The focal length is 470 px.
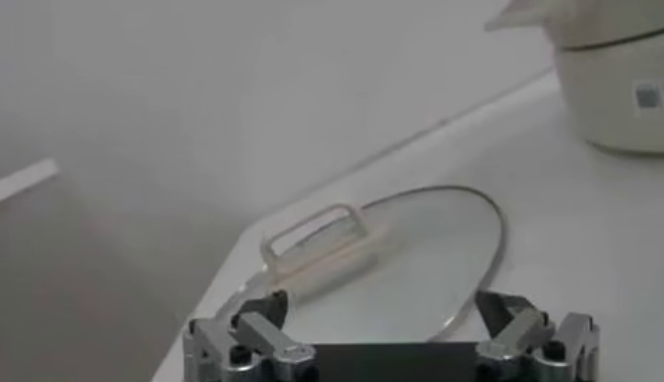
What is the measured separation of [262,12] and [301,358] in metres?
0.578

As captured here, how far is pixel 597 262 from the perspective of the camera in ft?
0.847

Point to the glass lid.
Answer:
(390,257)

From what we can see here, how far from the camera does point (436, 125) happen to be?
687mm

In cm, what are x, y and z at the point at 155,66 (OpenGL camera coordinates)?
(-24.9, 17.7, -68.3)

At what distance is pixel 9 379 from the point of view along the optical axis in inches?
35.34

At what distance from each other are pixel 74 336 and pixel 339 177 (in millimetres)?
563

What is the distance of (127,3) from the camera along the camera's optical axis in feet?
2.145

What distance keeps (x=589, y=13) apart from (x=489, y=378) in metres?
0.245

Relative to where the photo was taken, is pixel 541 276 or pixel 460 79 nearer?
pixel 541 276

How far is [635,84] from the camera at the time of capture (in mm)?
283

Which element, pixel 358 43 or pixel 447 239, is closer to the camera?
pixel 447 239

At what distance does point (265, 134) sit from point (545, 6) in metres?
0.480

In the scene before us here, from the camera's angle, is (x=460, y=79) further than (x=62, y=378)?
No

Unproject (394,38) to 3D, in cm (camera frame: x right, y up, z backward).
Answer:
(8.7, 21.1, -64.7)

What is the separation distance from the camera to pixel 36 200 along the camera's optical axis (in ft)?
2.520

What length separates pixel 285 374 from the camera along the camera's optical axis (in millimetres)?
157

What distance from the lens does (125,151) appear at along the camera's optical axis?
2.396 ft
